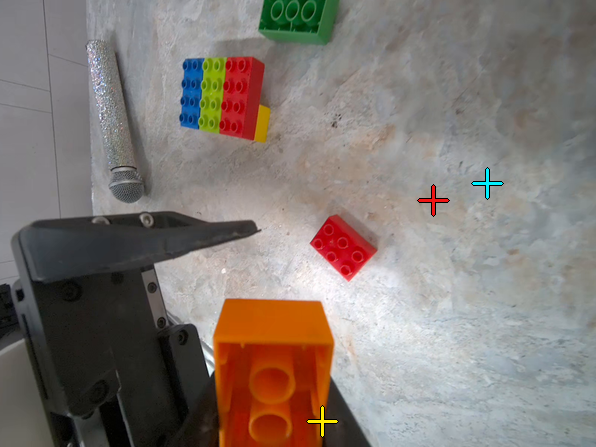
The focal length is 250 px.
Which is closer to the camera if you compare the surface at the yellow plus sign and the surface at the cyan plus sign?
the surface at the yellow plus sign
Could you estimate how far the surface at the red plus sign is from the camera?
0.210 m
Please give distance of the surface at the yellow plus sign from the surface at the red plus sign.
0.183 m
